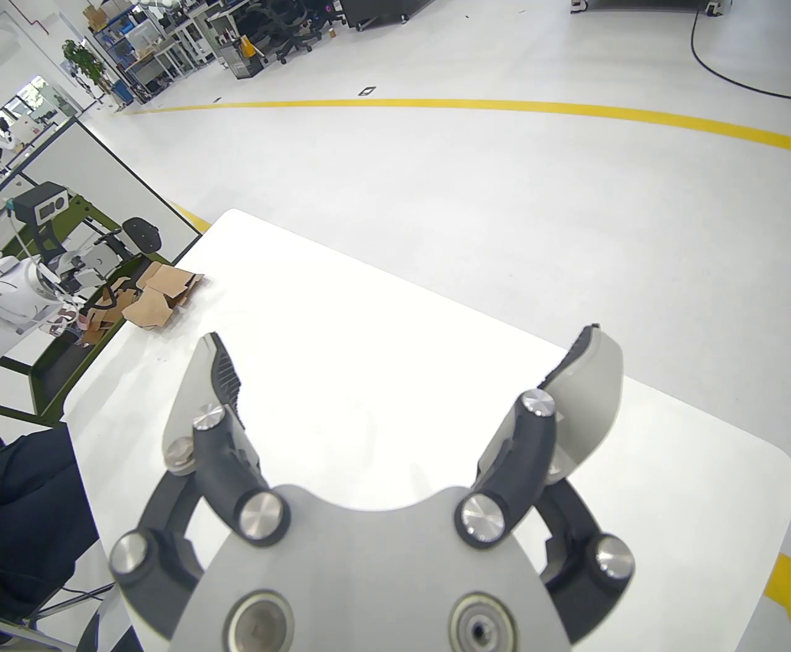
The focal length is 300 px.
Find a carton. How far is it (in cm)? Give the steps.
Pixel: (161, 298)
Edges: (137, 326), (177, 268)
Span in pixels = sqrt((177 - 137)^2 + (326 - 268)^2) = 70 px
Actual span ≈ 14.0 cm
Distance = focal length * actual span / span in pixels = 300 * 14.0 / 70 = 60.0 cm
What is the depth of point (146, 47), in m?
3.985
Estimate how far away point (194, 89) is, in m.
3.902
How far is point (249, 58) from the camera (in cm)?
317.7
